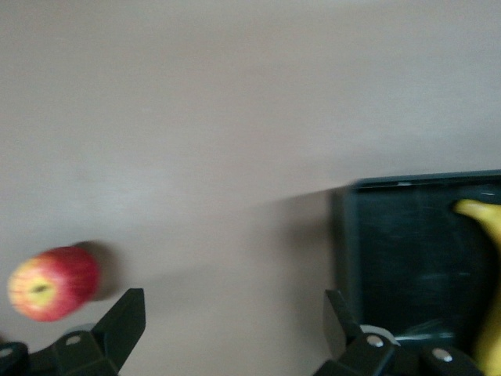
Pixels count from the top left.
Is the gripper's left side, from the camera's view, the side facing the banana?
no

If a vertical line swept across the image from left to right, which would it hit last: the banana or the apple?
the banana

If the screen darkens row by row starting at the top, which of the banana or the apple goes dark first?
the banana

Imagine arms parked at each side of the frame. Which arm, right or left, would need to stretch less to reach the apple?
left

